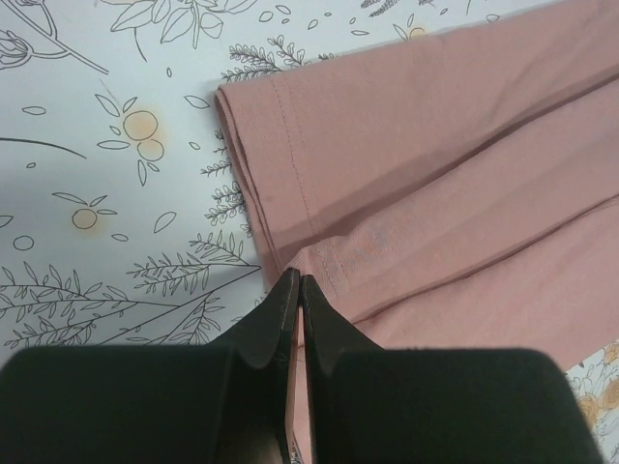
Question: I need to know if point <360, 276> is closer than 87 mm to the camera. Yes or no?
Answer: no

Question: How far away from the viewer does point <552, 240> sit, in millimetres? Tell me briefly.
Answer: About 237 mm from the camera.

Question: What depth does the camera see point <243, 293> at, in millimetres? Tell me briefly.
Answer: Approximately 175 mm.

